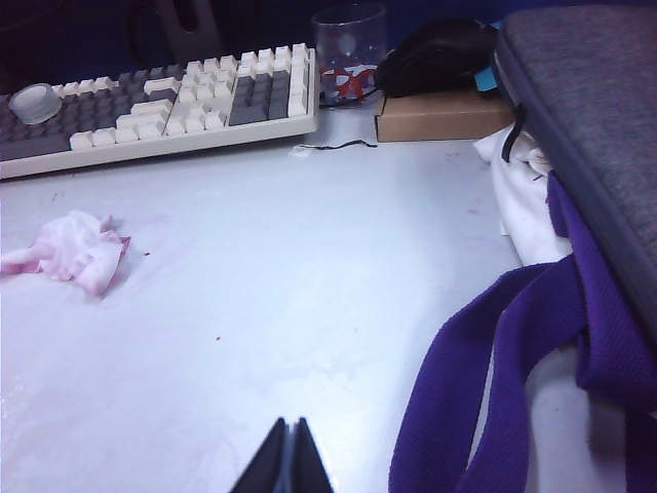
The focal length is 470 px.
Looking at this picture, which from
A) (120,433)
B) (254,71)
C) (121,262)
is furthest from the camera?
(254,71)

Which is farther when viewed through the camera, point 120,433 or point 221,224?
point 221,224

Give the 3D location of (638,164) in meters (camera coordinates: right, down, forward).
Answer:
(0.141, -0.037, 0.218)

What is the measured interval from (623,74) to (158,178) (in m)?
0.396

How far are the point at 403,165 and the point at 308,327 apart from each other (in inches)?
7.79

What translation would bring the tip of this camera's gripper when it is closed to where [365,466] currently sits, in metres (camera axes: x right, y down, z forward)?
(0.024, 0.066, 0.123)

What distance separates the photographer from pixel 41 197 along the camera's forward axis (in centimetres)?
46.5

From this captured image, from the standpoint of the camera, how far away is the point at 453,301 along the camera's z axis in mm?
289

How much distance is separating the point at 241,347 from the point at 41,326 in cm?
15.0

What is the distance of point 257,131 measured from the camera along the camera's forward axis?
45.1 cm

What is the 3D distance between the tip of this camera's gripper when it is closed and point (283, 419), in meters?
0.145

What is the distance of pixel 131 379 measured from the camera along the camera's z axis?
27.5cm

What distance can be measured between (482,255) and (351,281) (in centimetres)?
9.1

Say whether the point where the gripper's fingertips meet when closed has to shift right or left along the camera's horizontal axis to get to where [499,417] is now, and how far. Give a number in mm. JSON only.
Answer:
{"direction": "right", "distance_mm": 76}

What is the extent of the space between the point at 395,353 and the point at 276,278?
4.13 inches

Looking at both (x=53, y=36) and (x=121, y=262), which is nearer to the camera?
(x=121, y=262)

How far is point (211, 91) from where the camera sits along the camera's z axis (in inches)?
19.52

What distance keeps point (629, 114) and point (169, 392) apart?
0.956 feet

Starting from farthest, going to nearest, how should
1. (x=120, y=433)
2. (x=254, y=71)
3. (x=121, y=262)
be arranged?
(x=254, y=71) > (x=121, y=262) > (x=120, y=433)

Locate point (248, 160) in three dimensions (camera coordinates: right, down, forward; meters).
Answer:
(-0.086, -0.085, 0.469)

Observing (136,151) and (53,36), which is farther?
(53,36)

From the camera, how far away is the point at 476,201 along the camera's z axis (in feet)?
1.200

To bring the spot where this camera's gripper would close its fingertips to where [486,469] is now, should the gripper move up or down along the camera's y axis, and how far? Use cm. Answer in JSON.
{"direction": "down", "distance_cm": 4.8}

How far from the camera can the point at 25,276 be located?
0.367 m

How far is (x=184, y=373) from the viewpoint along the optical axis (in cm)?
27.4

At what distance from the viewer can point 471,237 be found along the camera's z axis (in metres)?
0.334

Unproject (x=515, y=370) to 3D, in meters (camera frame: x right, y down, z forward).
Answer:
(0.082, 0.057, 0.212)
